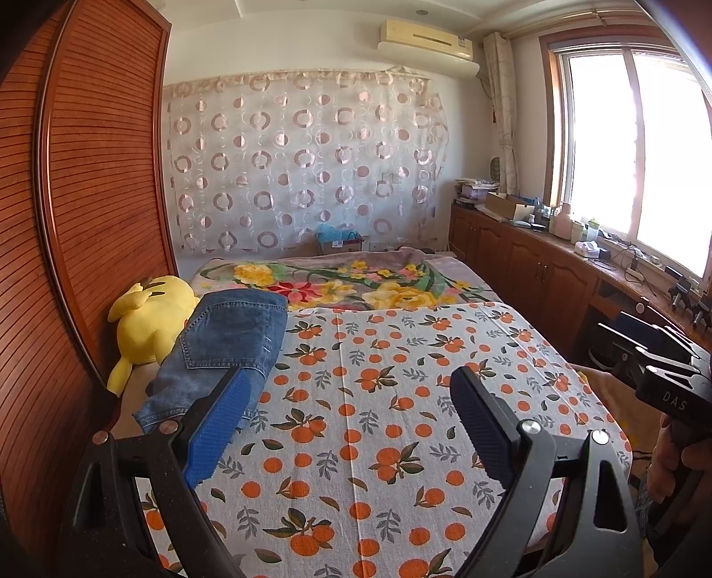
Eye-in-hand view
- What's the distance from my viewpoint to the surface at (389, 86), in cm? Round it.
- Around 158 centimeters.
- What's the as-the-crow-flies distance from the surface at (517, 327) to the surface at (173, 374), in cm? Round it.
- Around 58 centimeters.
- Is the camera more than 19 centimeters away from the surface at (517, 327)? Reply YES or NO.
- YES
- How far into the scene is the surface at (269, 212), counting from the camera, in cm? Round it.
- Looks like 189 centimeters.
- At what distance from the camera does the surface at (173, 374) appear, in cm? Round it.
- Its depth is about 28 centimeters.
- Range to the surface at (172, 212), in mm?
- Close to 1701 millimeters.
